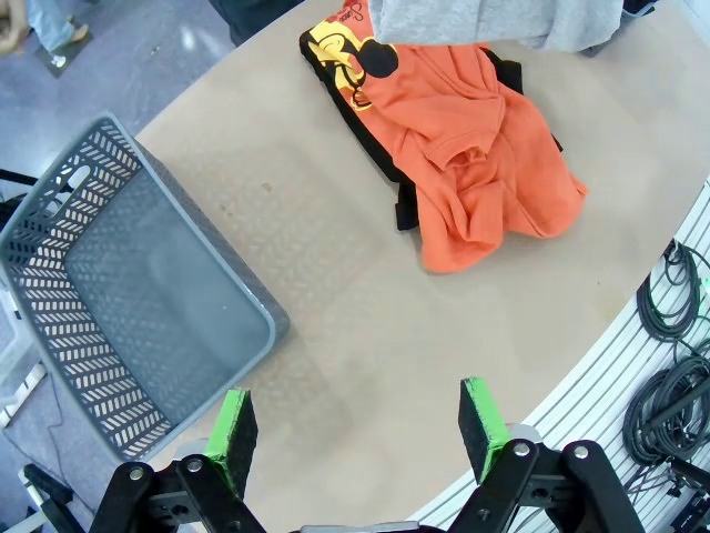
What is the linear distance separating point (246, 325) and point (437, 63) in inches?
14.05

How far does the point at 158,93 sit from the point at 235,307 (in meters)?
1.406

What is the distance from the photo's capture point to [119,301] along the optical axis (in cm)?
44.4

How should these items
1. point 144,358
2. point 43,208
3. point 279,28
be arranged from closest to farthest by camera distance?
point 43,208 → point 144,358 → point 279,28

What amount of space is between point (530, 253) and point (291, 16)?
0.443m

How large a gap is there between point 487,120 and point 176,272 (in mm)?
383

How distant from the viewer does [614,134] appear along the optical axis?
45.1cm

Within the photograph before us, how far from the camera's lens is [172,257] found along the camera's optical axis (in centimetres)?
44.6

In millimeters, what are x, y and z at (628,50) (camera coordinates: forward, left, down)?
(462, -435, -345)

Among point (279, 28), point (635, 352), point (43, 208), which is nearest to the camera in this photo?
point (43, 208)

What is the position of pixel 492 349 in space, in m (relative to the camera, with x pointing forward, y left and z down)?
(0.434, -0.157, 0.093)

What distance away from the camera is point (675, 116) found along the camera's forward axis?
452 millimetres

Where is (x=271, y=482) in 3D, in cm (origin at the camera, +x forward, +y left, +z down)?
(42.7, 10.0, 25.7)

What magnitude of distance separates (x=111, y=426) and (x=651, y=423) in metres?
0.774

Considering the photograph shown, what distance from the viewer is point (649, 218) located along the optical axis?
44.1 centimetres

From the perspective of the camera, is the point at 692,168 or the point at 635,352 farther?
the point at 635,352

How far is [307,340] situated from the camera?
0.439m

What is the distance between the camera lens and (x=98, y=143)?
1.184 feet

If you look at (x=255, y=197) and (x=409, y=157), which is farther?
(x=255, y=197)

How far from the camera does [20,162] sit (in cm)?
141.4

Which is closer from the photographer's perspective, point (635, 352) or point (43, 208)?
point (43, 208)

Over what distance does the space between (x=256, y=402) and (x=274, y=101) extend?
362mm

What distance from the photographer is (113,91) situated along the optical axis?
4.667ft
